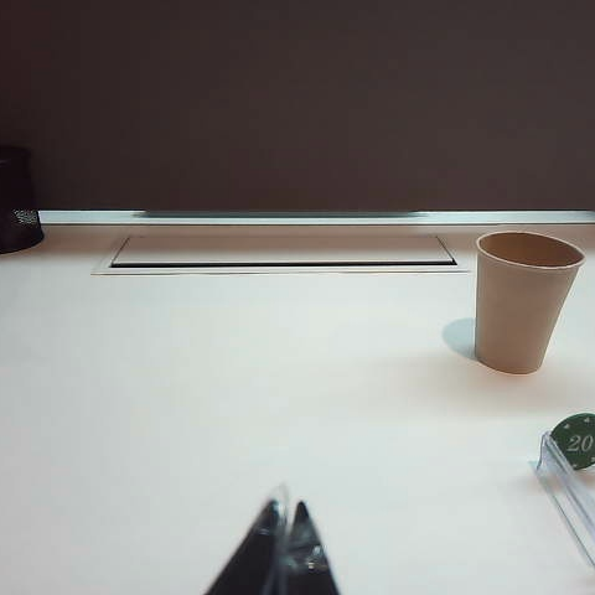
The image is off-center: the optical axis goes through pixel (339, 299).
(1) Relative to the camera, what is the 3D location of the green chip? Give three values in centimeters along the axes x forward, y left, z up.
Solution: (32.2, -13.9, -7.7)
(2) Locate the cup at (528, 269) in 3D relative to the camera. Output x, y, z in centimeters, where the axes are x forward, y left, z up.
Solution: (37.9, -12.7, 2.0)
